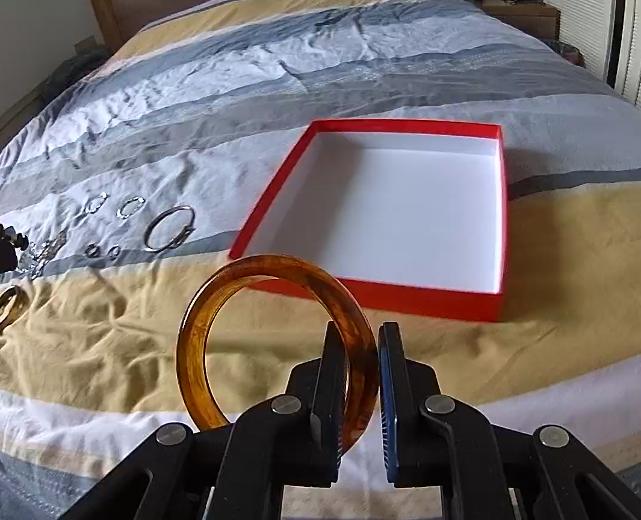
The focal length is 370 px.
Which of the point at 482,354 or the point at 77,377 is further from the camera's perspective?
the point at 77,377

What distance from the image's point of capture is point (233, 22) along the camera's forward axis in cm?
120.5

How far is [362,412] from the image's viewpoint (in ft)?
0.361

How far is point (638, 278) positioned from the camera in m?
0.214

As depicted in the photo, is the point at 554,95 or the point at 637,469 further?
the point at 554,95

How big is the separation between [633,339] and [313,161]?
0.354 metres

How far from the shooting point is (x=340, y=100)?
51.0cm

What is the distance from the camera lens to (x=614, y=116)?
0.362 meters

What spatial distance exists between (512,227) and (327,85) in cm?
41.7

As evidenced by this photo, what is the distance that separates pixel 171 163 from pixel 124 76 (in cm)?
97.8

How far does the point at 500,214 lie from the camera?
282 millimetres

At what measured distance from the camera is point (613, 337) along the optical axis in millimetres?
195

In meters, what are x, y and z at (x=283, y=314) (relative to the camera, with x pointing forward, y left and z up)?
(0.285, 0.029, -0.042)

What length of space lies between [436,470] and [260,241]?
279mm

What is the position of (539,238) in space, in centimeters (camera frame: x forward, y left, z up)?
(26.7, -17.9, 1.6)

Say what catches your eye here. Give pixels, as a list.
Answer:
- amber bangle [199, 316]

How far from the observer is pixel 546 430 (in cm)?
6.4

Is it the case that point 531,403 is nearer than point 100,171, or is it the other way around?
point 531,403
